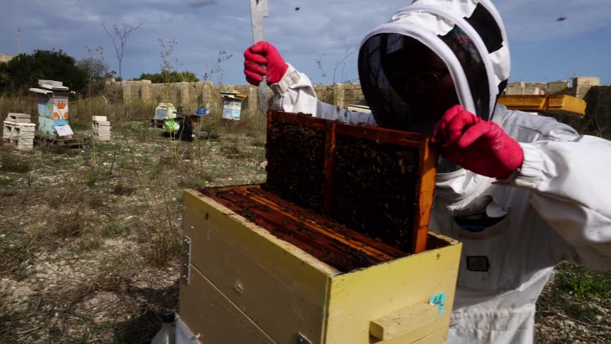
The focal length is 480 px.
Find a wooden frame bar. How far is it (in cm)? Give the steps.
Position in the image: (378, 138)
Endpoints: (270, 110), (432, 197)
Span in the image = √((432 − 270)² + (197 − 110)²) = 184 px
True span ≈ 40.1 cm
Distance = focal length × true span / span in the image = 480 × 40.1 / 184 = 104.6 cm
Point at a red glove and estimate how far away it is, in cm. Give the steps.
Position in the image: (477, 144)
Endpoints: (437, 122), (518, 167)
Span in the image = √((518 − 437)² + (167 − 122)²) = 93 px
True span ≈ 18.9 cm
Distance = focal length × true span / span in the image = 480 × 18.9 / 93 = 97.5 cm
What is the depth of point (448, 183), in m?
1.217
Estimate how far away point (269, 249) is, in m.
1.035
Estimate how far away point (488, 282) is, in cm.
135.9
